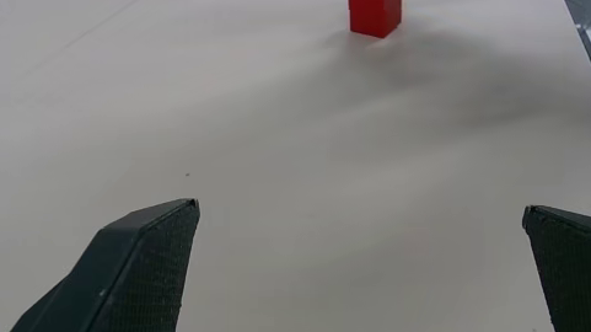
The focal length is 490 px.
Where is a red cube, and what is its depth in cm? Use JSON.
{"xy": [376, 5], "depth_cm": 37.8}
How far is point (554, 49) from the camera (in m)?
0.358
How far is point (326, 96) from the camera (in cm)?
32.8
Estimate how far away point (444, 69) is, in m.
0.347
